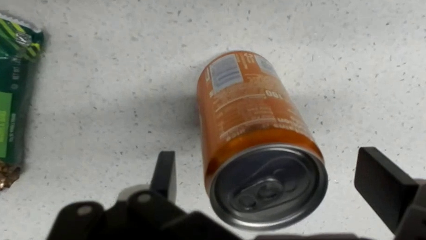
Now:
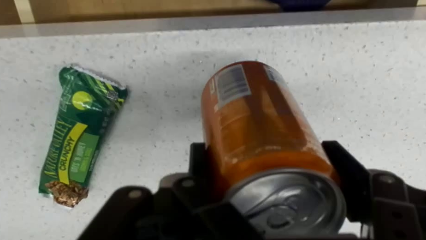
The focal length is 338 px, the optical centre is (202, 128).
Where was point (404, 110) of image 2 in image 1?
[401, 38]
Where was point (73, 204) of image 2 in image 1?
[0, 187]
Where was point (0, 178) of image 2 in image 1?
out of view
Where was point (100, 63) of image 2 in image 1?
out of view
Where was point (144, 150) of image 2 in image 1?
[82, 114]
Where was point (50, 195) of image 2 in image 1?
out of view
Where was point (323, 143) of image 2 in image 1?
moved
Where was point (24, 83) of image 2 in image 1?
out of view
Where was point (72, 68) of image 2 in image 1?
out of view
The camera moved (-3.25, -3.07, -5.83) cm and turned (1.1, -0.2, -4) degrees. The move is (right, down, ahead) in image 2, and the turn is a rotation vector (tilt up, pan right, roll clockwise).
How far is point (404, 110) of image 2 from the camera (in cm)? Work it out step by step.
In image 1: (401, 38)
Lens distortion: small
Without the rotation = (401, 38) rotated by (-1.1, 0.2, 4) degrees = (407, 59)
Disparity in y = 59 - 110 = -51 px
Pixels from centre = 59 - 128 = -69 px
Depth = (focal length · move down - pixels from centre · move ahead) / disparity = (338 · (-3.07) - (-69) · (-5.83)) / (-51) = (-1037.66 - 402.27) / (-51) = -1439.93 / (-51) = 28.2 cm
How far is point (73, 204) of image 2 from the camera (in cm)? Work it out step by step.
In image 1: (0, 187)
Lens distortion: small
Without the rotation = (0, 187) rotated by (-1.1, 0.2, 4) degrees = (-3, 179)
Disparity in x = -3 - 73 = -76 px
Pixels from centre = -3 - 202 = -205 px
Depth = (focal length · move right - pixels from centre · move ahead) / disparity = (338 · (-3.25) - (-205) · (-5.83)) / (-76) = (-1098.5 - 1195.15) / (-76) = -2293.65 / (-76) = 30.2 cm
